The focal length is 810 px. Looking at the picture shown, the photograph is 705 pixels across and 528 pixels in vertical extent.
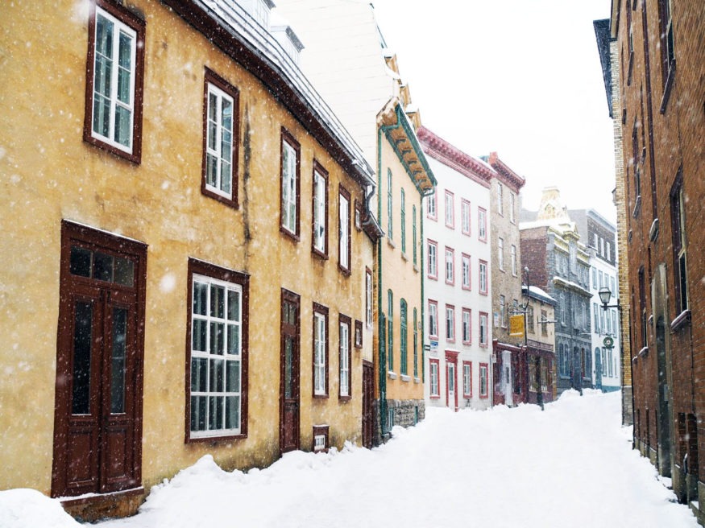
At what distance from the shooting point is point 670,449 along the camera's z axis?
1230 cm

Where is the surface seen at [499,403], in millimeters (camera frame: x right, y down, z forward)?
(8008, 7592, 43781)

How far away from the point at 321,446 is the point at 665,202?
8011mm

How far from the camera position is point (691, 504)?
9.54 meters

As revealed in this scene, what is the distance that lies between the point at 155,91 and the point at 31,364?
12.7ft

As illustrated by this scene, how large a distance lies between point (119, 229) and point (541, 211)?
5730cm

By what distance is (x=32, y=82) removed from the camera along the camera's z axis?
7.36m

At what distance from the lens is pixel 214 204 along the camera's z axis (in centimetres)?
1102

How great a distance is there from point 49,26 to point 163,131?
233cm

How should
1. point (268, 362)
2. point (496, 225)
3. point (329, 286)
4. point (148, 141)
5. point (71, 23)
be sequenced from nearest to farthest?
point (71, 23) < point (148, 141) < point (268, 362) < point (329, 286) < point (496, 225)

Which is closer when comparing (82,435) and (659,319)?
(82,435)

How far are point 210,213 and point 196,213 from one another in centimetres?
39

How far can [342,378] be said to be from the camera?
18.0 m

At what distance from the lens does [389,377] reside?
23.4 meters

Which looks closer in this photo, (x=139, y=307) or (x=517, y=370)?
(x=139, y=307)

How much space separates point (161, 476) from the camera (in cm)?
934

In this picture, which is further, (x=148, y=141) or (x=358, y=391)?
(x=358, y=391)

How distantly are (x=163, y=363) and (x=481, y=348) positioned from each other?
111ft

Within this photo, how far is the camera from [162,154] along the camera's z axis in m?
9.70

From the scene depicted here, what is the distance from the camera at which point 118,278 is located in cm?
877

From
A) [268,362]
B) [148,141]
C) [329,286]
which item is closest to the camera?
[148,141]

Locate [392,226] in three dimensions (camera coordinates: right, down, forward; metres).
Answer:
(1.24, -1.16, 24.86)

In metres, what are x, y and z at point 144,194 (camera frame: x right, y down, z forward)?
(-2.37, -0.80, 9.20)
